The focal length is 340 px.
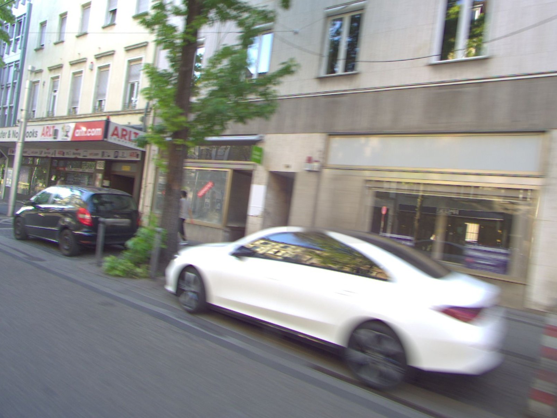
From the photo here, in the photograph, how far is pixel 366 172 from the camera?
9.29 m

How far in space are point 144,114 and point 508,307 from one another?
14701 millimetres

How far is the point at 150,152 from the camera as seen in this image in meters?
14.7

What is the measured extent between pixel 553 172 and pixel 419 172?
2.72m

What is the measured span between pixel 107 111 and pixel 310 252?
53.5 feet

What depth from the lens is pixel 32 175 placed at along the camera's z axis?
21182mm

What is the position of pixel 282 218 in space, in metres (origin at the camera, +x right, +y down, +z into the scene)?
(0.14, 0.33, 12.10)

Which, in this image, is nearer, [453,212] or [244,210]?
[244,210]

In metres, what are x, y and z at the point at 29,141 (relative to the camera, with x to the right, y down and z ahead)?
(-11.94, -3.11, 17.18)

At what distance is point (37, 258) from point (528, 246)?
1068 cm

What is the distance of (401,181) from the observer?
8.73m

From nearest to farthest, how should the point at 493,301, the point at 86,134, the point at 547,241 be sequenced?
the point at 493,301 < the point at 547,241 < the point at 86,134

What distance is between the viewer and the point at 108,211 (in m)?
8.32

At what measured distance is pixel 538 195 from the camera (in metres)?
7.04

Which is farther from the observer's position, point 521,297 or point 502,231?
point 502,231

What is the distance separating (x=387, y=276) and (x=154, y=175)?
12.8m

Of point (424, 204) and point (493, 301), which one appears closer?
point (493, 301)

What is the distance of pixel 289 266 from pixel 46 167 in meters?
20.9

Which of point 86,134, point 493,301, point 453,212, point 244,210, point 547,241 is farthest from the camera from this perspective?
point 453,212

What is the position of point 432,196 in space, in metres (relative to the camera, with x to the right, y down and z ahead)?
(3.85, -0.30, 8.38)

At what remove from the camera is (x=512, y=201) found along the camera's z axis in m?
7.43

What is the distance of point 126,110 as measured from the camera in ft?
53.9

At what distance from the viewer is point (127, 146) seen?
14.2 m
